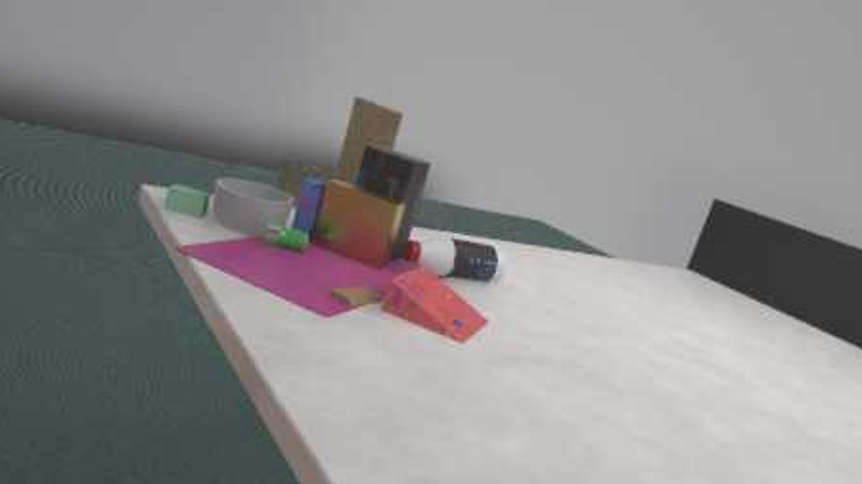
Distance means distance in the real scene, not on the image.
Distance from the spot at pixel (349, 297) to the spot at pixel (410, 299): 2.6 in
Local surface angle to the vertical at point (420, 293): 70 deg
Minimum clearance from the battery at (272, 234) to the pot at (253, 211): 0.4 in
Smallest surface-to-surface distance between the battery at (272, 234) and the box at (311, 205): 1.6 in
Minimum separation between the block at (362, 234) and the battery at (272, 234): 1.4 in
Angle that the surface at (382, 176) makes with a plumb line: 0 deg
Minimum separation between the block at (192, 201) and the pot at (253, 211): 0.3 in
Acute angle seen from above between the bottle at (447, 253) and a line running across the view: 25 deg
